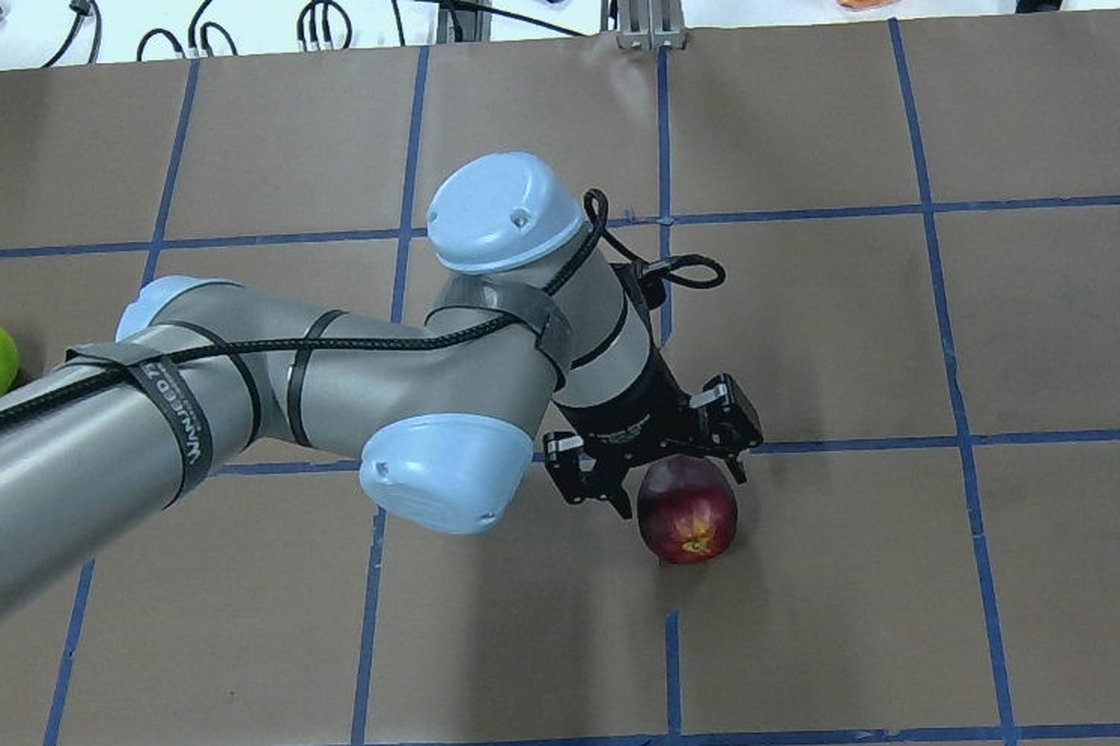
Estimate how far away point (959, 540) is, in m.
0.836
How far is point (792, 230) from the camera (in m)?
0.970
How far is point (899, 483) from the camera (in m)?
0.863
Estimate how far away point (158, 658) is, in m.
0.833
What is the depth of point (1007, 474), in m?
0.861
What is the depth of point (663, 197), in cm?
99.3
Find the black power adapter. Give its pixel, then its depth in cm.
(474, 24), 117.1 cm
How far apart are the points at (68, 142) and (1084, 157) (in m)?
1.000
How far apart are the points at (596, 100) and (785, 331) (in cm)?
32.2
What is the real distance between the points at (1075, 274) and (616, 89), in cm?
47.5
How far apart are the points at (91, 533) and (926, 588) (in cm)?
60.5
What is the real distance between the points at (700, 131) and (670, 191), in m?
0.079
